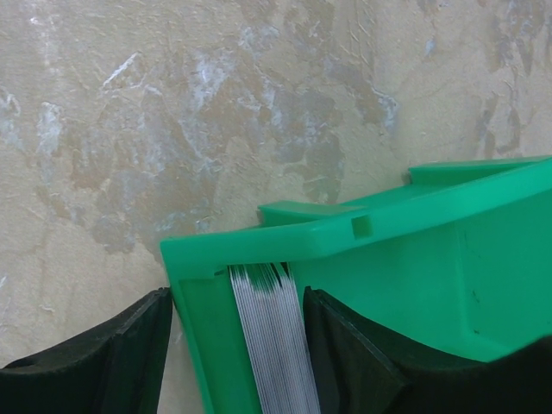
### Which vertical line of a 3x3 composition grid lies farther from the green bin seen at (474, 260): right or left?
left

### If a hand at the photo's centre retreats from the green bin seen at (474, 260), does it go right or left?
left

